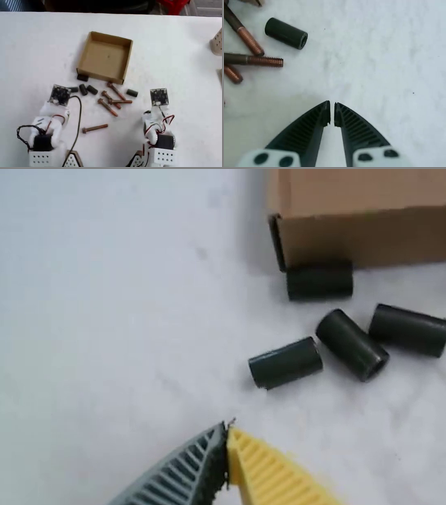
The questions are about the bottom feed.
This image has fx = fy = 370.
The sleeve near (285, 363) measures 1.7 centimeters across.
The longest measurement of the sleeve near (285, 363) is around 3.3 centimeters.
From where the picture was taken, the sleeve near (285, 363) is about 17.7 centimeters away.
